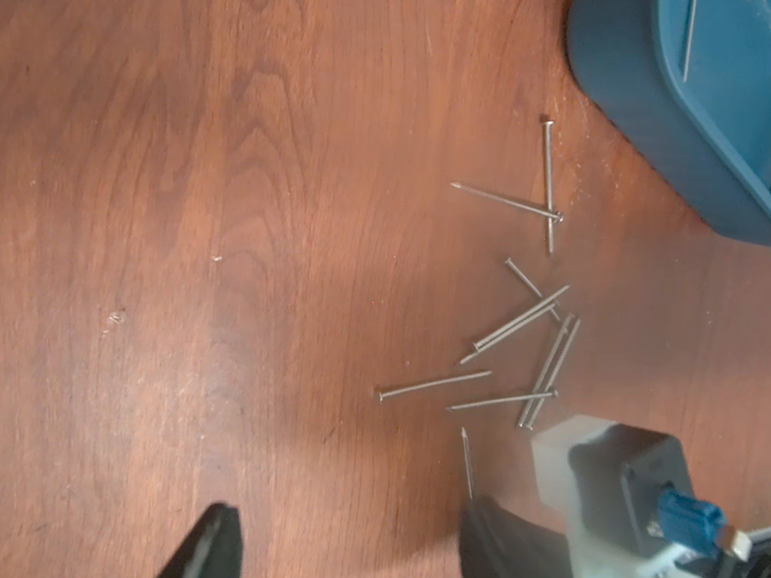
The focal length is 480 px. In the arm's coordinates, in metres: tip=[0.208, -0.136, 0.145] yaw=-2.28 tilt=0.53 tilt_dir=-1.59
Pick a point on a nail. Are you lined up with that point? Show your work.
Nail: at (464, 187)
Where the gripper would land: (235, 312)
Gap right in the picture ≈ 0.121 m
Gap up in the picture ≈ 0.048 m
Picture right, in the arm's axes = (cos(yaw), sin(yaw)) = (cos(-2.28), sin(-2.28)) = (-0.651, -0.759)
Picture up, in the arm's axes = (-sin(yaw), cos(yaw)) = (0.759, -0.651)
Move = gap right × picture right + gap up × picture up = 0.121 × (-0.651, -0.759) + 0.048 × (0.759, -0.651) = (-0.042, -0.123) m
New position = tip + move = (0.208, -0.136) + (-0.042, -0.123) = (0.166, -0.259) m
Length of the move = √((-0.042)² + (-0.123)²) = 0.130 m
Lined up (within 0.02 m)? 0.130 ≥ 0.02, so no
